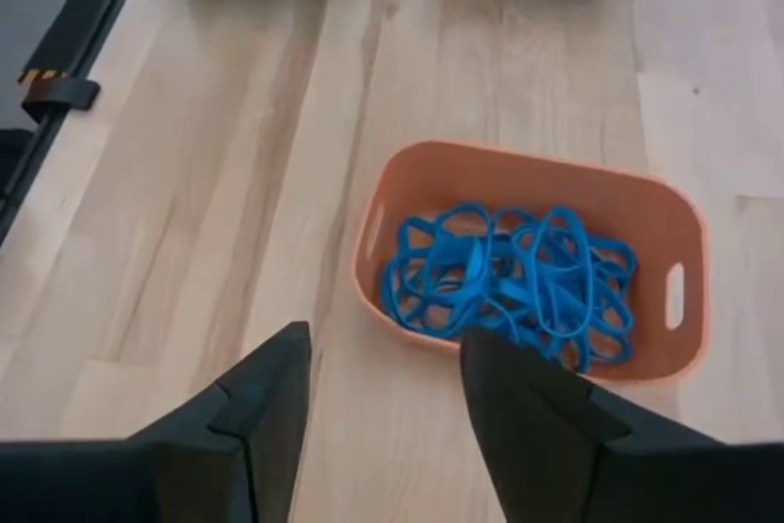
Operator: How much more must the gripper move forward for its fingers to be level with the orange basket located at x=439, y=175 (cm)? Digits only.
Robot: 16.9
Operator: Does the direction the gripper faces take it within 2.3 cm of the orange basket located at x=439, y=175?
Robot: Nope
